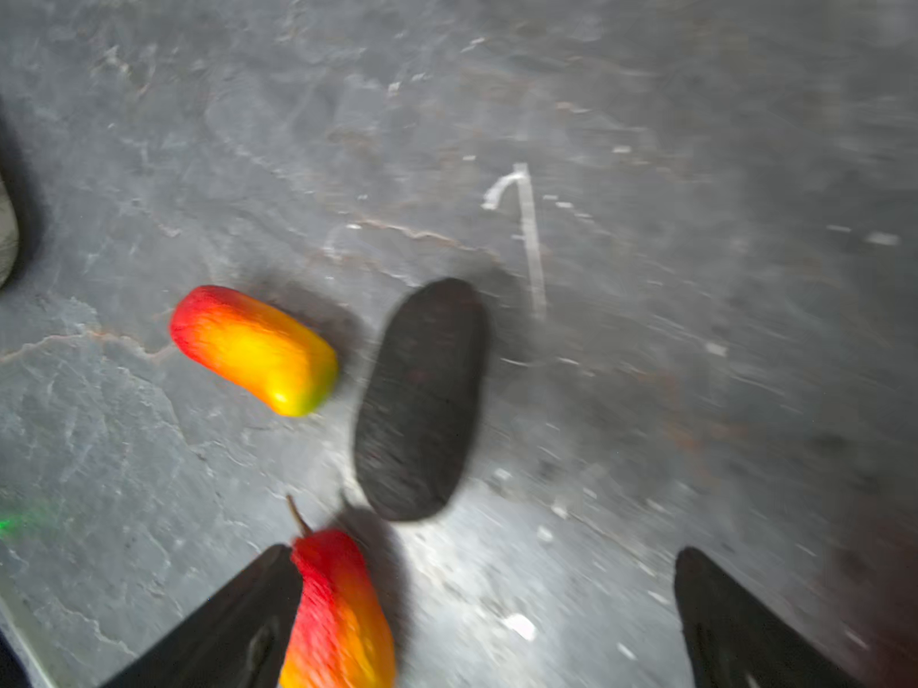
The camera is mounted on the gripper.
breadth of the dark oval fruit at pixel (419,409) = 42 mm
